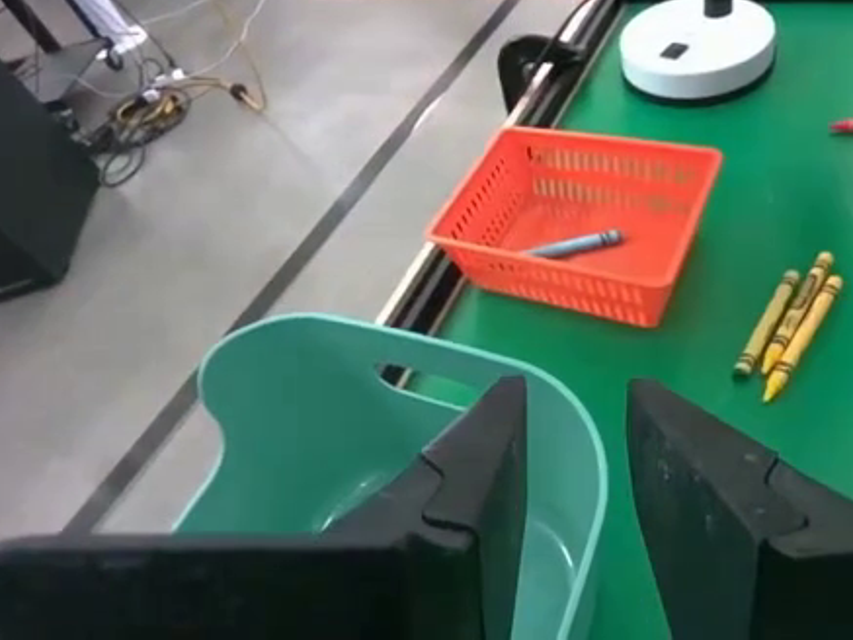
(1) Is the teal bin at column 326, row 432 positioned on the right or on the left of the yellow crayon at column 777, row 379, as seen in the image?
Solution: left
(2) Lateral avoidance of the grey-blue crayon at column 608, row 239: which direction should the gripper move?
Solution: left
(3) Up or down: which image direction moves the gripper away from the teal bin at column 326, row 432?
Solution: up
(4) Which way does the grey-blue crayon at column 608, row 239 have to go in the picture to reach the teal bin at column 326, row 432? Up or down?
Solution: down
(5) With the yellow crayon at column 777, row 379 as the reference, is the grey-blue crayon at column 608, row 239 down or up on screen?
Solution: up
